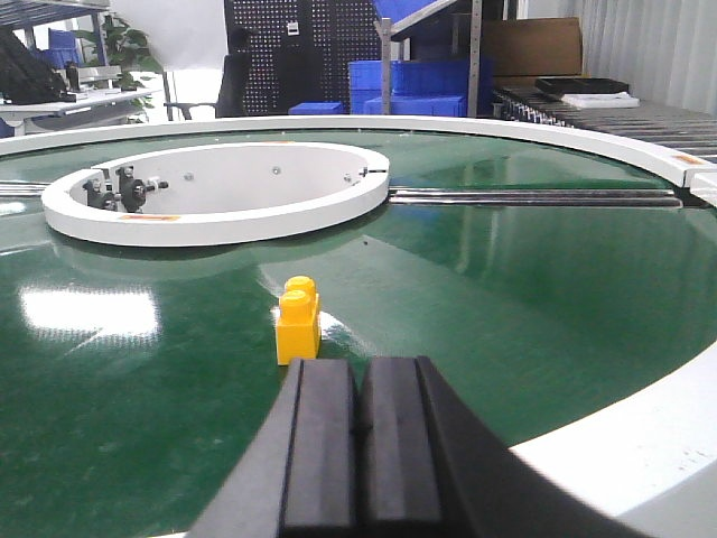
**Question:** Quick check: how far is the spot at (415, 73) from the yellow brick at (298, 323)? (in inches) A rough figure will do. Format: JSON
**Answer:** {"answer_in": 115}

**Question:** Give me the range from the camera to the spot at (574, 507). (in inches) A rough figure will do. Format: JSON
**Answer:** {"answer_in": 3}

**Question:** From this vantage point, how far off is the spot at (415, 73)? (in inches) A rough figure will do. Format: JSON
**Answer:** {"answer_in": 124}

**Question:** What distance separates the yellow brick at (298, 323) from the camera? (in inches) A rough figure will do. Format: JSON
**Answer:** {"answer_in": 18}

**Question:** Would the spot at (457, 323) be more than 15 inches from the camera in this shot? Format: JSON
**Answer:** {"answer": true}

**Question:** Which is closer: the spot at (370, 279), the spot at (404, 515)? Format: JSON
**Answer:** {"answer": "spot at (404, 515)"}

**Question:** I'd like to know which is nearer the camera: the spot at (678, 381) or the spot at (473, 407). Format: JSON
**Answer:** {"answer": "spot at (678, 381)"}

